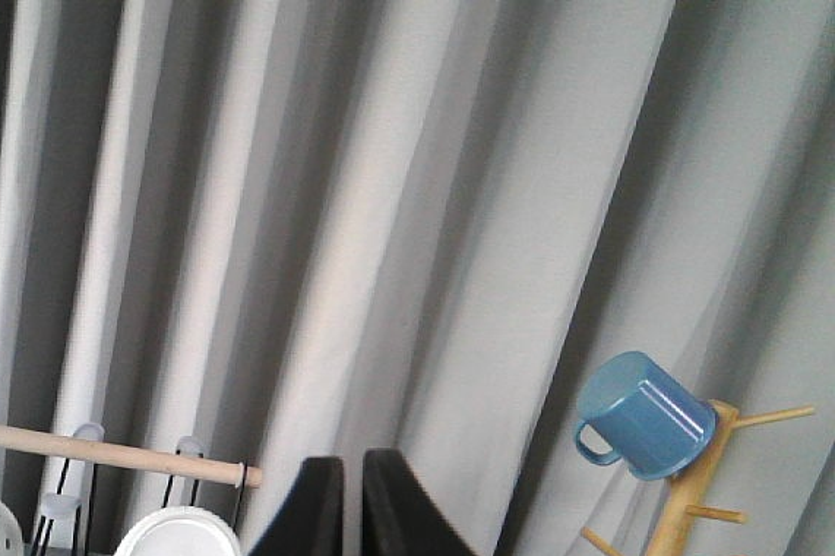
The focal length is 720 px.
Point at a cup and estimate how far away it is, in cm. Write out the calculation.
Position in the image: (657, 427)
Edge pixels: (587, 384), (688, 463)
Span in pixels = √((688 − 587)² + (463 − 384)²) = 128 px
Real span ≈ 10.0 cm
Depth = focal length × real span / span in pixels = 720 × 10.0 / 128 = 56.2 cm
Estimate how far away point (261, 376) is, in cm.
62.9
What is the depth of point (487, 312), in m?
0.623
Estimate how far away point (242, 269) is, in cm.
57.5
